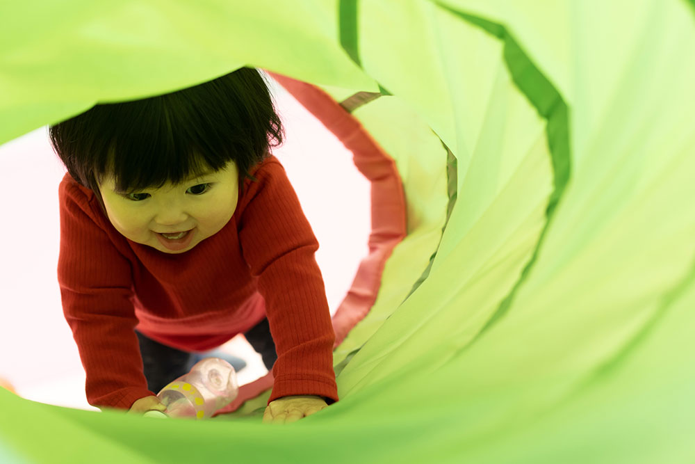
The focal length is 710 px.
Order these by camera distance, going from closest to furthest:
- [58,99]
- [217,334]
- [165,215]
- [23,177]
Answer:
1. [58,99]
2. [165,215]
3. [217,334]
4. [23,177]

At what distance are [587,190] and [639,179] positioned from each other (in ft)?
0.16

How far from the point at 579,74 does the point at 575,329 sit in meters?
0.24

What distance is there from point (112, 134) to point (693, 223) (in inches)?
22.0

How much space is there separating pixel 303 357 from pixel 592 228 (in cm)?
39

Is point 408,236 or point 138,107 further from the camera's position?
point 408,236

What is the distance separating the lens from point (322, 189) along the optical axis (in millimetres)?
1496

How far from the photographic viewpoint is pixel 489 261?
2.44 ft

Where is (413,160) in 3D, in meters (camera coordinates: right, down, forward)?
(0.12, -0.13, 1.28)

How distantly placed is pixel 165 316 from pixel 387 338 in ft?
1.46

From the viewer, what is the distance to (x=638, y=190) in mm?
618

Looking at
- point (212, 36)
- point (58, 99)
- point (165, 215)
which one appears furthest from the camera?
point (165, 215)

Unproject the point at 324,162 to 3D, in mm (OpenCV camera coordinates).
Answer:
(-49, -147, 1500)

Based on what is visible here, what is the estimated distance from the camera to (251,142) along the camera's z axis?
837 mm

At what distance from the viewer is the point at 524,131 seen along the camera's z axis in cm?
77

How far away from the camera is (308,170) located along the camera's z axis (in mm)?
1506

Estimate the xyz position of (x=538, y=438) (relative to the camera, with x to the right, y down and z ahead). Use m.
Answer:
(0.13, 0.15, 0.50)

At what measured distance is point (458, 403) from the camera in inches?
22.5

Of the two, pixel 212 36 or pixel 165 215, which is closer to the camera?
pixel 212 36

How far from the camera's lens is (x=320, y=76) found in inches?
36.8

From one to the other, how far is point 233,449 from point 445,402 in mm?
175

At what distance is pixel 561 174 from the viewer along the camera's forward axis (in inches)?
27.8

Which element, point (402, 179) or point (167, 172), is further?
point (402, 179)
